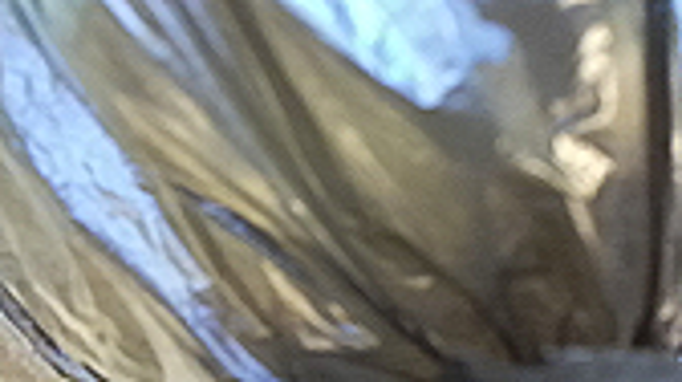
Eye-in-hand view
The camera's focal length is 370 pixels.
The range from the camera to the spot at (655, 62) is 14.3cm.
The spot at (659, 83) sits 14.5cm from the camera.
